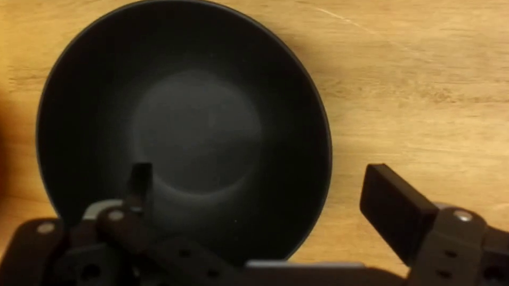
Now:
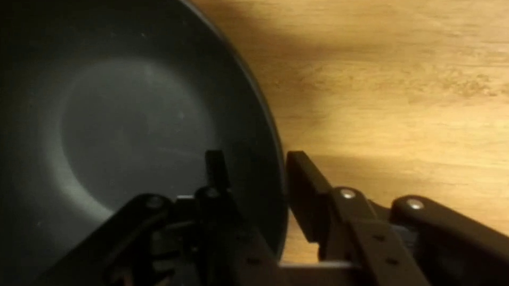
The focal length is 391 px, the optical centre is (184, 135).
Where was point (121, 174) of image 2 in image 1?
[185, 159]
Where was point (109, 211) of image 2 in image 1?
[172, 189]
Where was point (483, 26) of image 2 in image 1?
[446, 57]
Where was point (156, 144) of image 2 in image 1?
[215, 136]
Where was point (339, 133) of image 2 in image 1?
[351, 127]
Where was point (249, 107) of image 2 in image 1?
[299, 105]
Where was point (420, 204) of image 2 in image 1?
on the gripper
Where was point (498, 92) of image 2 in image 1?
[456, 100]
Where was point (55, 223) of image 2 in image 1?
hidden
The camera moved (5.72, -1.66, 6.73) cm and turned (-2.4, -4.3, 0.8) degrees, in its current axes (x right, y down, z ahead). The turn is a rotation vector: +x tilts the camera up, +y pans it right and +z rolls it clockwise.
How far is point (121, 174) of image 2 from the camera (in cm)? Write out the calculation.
In image 1: (185, 159)
Lens distortion: small
Corrected for the turn = (185, 159) rotated by (2.4, 4.3, -0.8) degrees = (215, 142)
Shift in x = 215 - 121 = 94 px
Pixels from centre = 215 - 184 = 31 px
Depth = (focal length * move right - pixels from centre * move ahead) / shift = (391 * 5.72 - 31 * 6.73) / 94 = (2236.52 - 208.63) / 94 = 2027.89 / 94 = 21.6 cm
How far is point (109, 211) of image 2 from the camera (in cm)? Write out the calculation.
In image 1: (172, 189)
Lens distortion: small
Corrected for the turn = (172, 189) rotated by (2.4, 4.3, -0.8) degrees = (202, 172)
Shift in x = 202 - 109 = 93 px
Pixels from centre = 202 - 184 = 18 px
Depth = (focal length * move right - pixels from centre * move ahead) / shift = (391 * 5.72 - 18 * 6.73) / 93 = (2236.52 - 121.14) / 93 = 2115.38 / 93 = 22.7 cm
